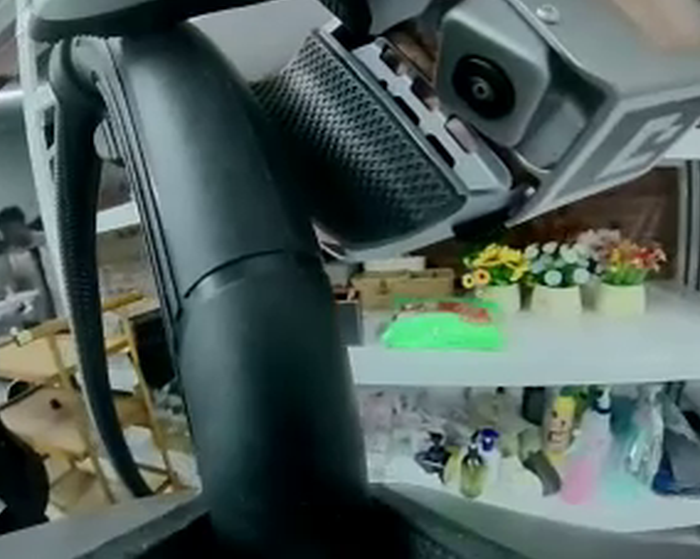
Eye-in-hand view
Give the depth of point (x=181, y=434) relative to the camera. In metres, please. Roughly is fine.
about 1.06 metres

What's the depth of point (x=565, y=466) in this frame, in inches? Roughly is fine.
about 33 inches

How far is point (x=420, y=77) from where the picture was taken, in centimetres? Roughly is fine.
about 13 centimetres

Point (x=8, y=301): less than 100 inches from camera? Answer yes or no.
yes

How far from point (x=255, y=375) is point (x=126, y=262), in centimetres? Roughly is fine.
about 189 centimetres

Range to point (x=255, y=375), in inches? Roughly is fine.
about 3 inches

